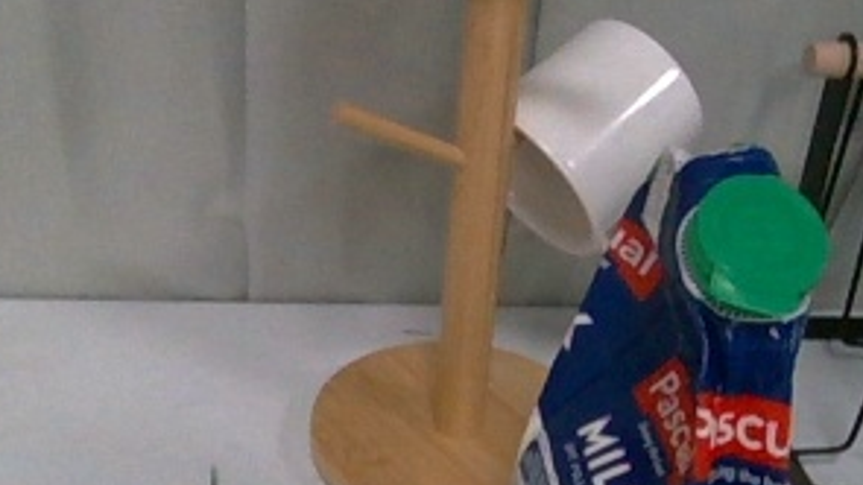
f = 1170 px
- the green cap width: 0.030 m.
